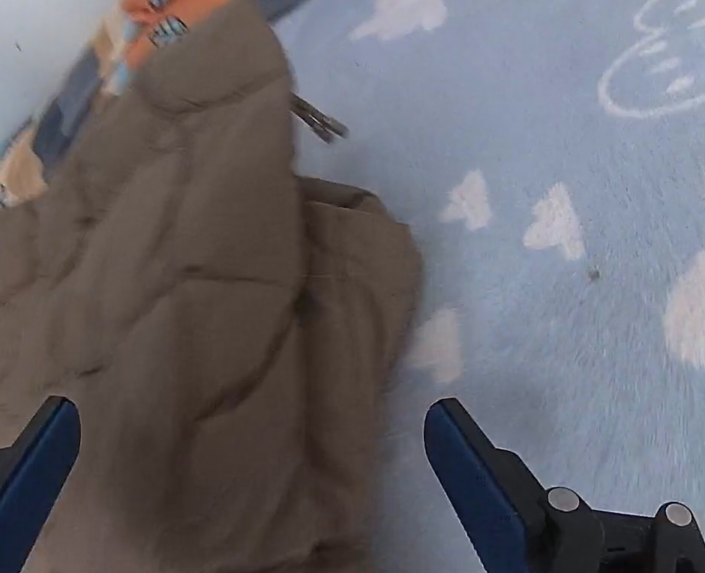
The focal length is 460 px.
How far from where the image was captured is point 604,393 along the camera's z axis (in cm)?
13.6

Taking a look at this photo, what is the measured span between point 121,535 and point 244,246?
0.335ft

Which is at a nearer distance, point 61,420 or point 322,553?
point 61,420

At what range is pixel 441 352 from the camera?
0.185 meters

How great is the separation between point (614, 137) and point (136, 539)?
0.744 feet

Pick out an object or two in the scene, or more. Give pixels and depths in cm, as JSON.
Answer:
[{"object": "jacket", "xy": [199, 355], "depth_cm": 13.0}]

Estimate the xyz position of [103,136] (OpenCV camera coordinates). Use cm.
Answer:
(-13.3, -8.3, 21.4)

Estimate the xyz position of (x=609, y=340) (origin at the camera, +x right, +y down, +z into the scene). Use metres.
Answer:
(0.090, 0.019, 0.141)

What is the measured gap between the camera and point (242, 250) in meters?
0.146

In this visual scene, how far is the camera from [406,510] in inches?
6.40

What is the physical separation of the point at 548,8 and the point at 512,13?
0.025 m

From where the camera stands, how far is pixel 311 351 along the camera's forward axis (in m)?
0.156

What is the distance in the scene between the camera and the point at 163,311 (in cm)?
13.7

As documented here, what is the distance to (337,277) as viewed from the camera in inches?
6.71

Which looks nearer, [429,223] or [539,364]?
[539,364]

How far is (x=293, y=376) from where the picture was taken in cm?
13.9

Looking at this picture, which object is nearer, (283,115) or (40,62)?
(283,115)

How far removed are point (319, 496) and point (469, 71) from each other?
226mm
